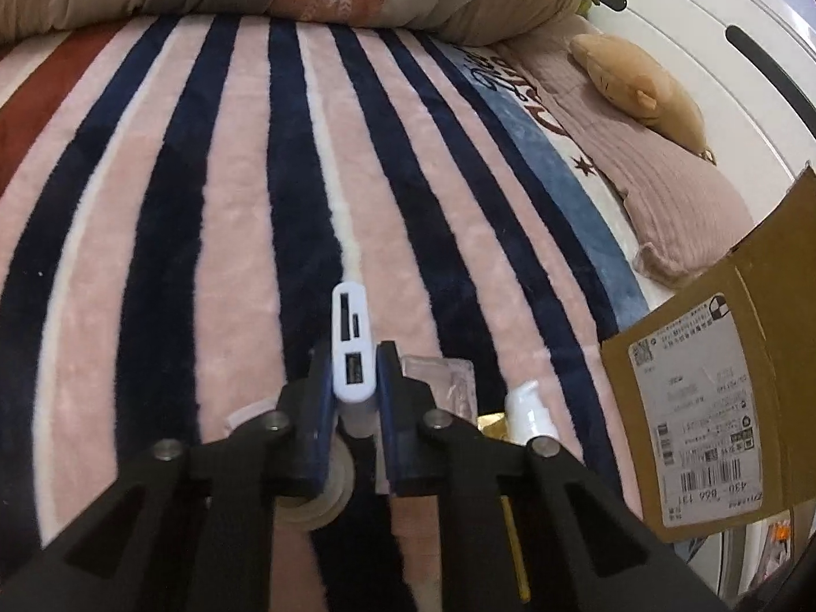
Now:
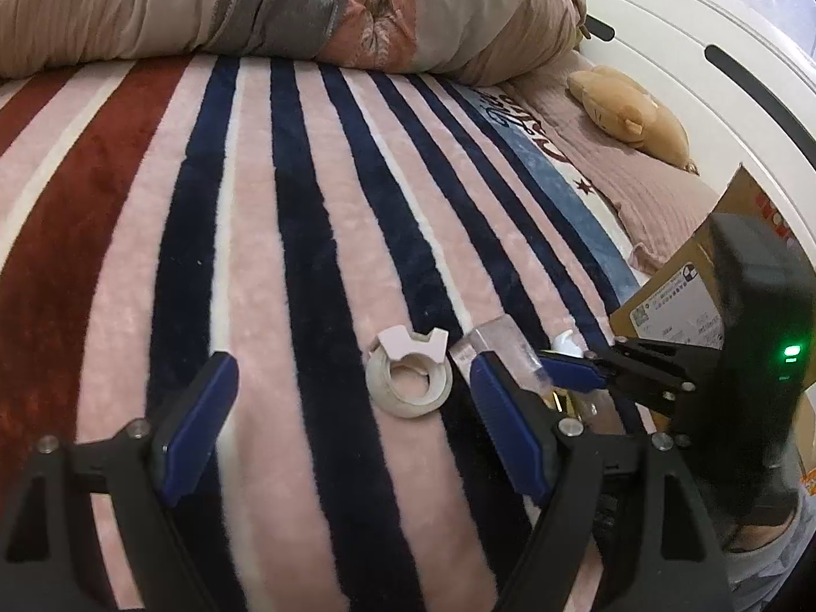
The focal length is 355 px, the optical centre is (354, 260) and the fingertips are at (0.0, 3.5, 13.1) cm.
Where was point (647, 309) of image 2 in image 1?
[653, 346]
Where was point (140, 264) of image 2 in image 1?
out of view
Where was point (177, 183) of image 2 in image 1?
[53, 170]
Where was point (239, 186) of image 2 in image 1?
[113, 169]
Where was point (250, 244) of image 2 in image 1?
[99, 247]
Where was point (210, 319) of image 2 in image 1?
[41, 344]
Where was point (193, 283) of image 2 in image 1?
[32, 298]
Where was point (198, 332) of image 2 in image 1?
[29, 360]
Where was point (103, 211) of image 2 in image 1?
out of view
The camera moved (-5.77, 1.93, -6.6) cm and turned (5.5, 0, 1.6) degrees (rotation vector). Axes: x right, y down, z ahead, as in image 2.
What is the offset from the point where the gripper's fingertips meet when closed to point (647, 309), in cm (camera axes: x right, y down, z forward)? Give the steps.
In image 1: (653, 346)
Lens distortion: too large to triangulate
Estimated depth ≈ 20.4 cm
Right of the camera ≈ 22.8 cm
Down from the camera ≈ 3.9 cm
From the fingertips = (right, down, depth) − fingertips = (22.8, 3.9, 20.4) − (0.0, 3.5, 13.1) = (22.8, 0.4, 7.3) cm
If I closed now, would that point be between the fingertips? no
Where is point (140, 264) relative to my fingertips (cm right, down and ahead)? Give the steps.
In image 1: out of view, so can't triangulate
Estimated depth ≈ 16.7 cm
Right of the camera ≈ -11.7 cm
Down from the camera ≈ 0.2 cm
From the fingertips = (right, down, depth) − fingertips = (-11.7, 0.2, 16.7) − (0.0, 3.5, 13.1) = (-11.7, -3.3, 3.6) cm
If I closed now, would that point be between the fingertips? no
